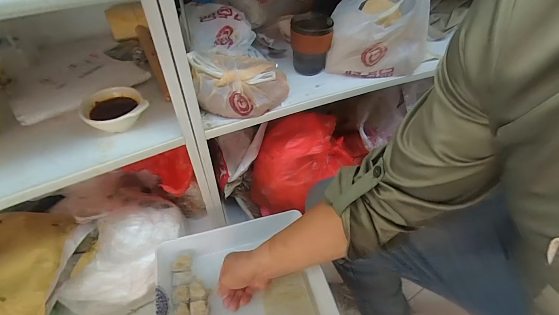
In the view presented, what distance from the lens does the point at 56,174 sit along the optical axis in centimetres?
45.3

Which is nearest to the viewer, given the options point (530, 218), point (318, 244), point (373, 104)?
point (530, 218)

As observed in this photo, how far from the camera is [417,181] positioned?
1.019 ft

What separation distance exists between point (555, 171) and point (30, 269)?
0.81 m

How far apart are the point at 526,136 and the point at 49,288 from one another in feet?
2.49

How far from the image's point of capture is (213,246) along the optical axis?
634 millimetres

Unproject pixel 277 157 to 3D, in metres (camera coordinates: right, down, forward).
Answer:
(-0.006, 0.001, 0.736)

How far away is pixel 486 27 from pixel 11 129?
685 millimetres

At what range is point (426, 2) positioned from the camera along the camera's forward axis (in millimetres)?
564

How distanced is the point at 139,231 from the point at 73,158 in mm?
289

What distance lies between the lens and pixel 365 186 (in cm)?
36.8

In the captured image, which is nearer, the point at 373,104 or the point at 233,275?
the point at 233,275

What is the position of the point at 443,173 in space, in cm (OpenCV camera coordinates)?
(16.2, 1.6, 29.1)

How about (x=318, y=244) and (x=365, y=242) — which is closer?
(x=365, y=242)

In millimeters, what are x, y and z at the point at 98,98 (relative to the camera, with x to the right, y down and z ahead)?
(-327, -107, 535)

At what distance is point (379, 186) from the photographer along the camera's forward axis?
35.9 centimetres

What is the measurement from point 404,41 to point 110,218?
760 mm

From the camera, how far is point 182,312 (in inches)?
21.25

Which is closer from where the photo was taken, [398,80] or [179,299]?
[179,299]

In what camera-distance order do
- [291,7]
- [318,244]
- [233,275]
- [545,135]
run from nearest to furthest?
[545,135] → [318,244] → [233,275] → [291,7]

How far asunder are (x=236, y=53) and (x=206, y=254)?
1.397 ft

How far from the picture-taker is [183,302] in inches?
21.61

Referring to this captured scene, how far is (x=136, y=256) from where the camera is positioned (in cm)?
69.3
